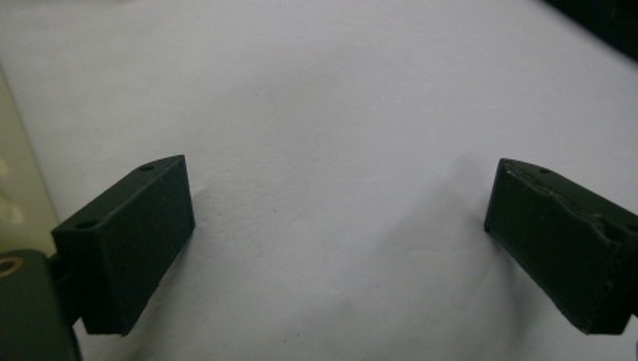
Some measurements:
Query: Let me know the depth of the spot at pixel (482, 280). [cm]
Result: 9.3 centimeters
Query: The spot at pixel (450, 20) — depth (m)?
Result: 0.139 meters
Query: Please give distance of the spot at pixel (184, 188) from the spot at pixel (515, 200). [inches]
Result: 3.2 inches
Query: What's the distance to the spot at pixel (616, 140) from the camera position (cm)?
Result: 11.6 centimeters
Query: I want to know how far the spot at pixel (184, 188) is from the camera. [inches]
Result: 3.3 inches
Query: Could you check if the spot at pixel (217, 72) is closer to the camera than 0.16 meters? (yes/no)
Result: yes
